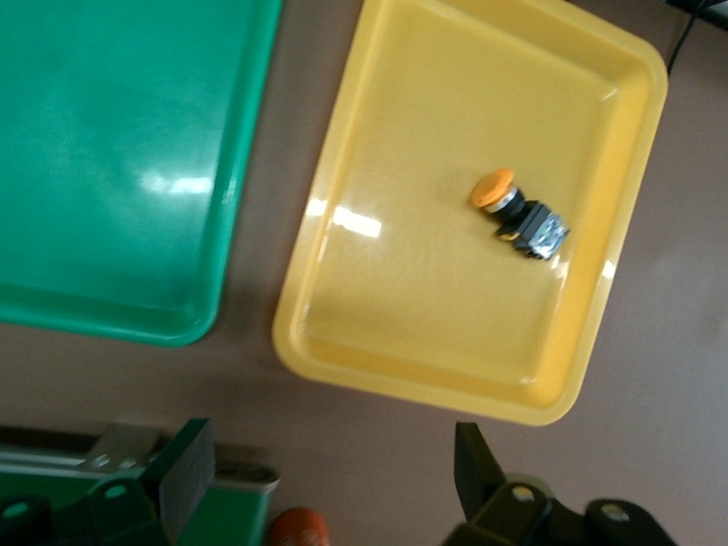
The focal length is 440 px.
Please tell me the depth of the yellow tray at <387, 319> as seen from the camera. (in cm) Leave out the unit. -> 35.8
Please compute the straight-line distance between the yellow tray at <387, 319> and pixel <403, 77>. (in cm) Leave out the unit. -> 19.2
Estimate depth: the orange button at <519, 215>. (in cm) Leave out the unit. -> 35.5
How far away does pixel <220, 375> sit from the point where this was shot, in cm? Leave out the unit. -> 33.0
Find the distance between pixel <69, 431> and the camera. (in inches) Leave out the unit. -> 12.1
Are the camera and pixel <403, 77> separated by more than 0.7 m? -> no
